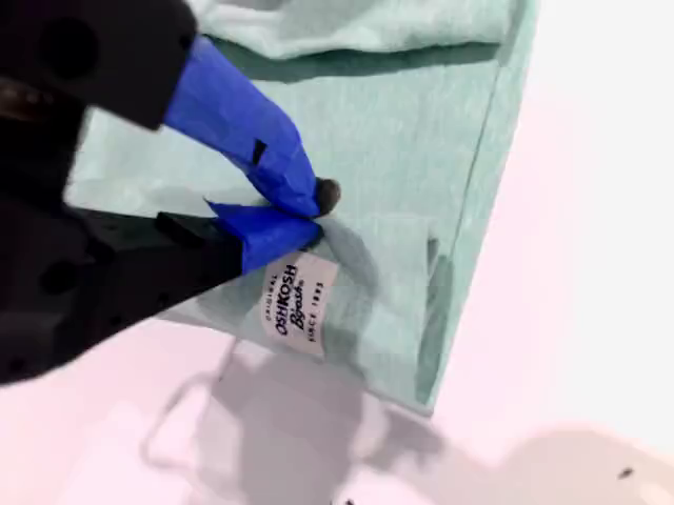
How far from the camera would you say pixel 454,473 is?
Pixel 454,473 sits about 107 millimetres away.

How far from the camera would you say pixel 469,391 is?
Pixel 469,391 sits about 111 millimetres away.

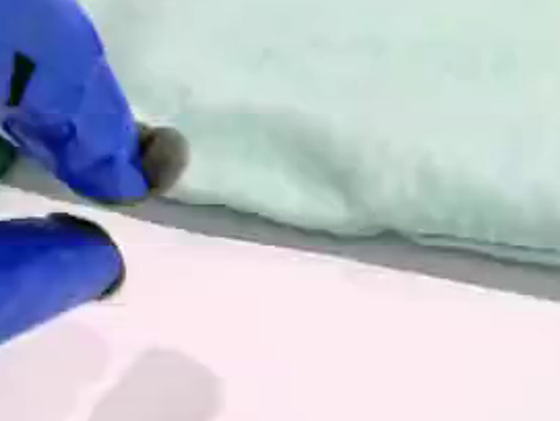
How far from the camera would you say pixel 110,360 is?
Pixel 110,360 sits about 146 millimetres away.

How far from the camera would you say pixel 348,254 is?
Pixel 348,254 sits about 147 millimetres away.

